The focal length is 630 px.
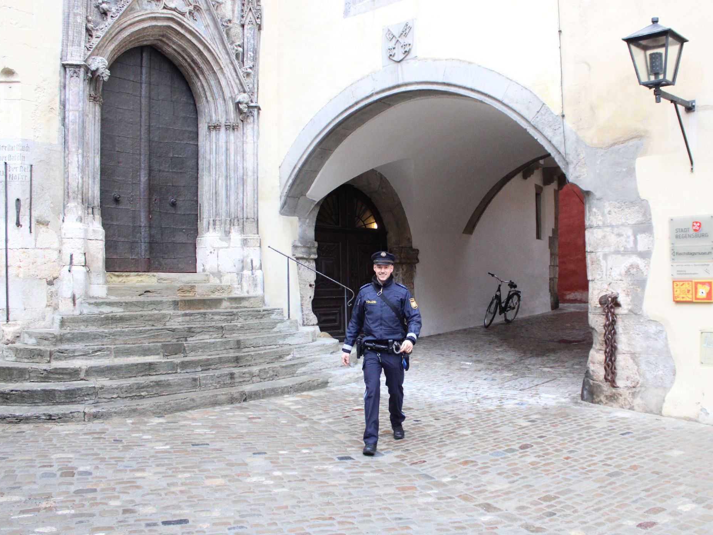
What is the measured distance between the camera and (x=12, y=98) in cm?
663

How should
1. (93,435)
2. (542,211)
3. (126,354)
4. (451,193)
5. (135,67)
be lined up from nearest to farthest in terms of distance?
(93,435)
(126,354)
(135,67)
(451,193)
(542,211)

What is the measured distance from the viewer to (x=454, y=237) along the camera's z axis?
40.1ft

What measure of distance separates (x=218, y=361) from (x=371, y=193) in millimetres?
5250

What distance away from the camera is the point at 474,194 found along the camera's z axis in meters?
11.7

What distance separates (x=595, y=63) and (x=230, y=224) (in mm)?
4859

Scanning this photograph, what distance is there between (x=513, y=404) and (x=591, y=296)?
4.04 feet

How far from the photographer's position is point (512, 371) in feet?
25.3

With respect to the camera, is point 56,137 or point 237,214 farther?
point 237,214

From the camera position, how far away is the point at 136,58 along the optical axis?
8026mm

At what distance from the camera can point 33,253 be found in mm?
6667

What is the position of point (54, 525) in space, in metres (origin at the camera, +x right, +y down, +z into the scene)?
(-1.46, 1.25, 3.05)

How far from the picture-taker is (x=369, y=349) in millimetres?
4598

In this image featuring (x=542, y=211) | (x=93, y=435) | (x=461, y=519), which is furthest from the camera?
(x=542, y=211)

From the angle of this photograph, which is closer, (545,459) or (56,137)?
(545,459)

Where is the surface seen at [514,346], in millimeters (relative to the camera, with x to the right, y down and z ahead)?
(2471, 1237, 9895)

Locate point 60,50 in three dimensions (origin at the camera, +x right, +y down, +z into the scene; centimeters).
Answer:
(-327, -239, 696)

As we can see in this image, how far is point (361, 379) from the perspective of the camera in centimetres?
743

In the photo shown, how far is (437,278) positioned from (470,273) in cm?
120

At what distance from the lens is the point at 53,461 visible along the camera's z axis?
4069 mm

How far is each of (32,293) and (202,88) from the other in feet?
11.5

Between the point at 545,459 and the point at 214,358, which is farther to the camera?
the point at 214,358

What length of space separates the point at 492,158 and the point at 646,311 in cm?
573
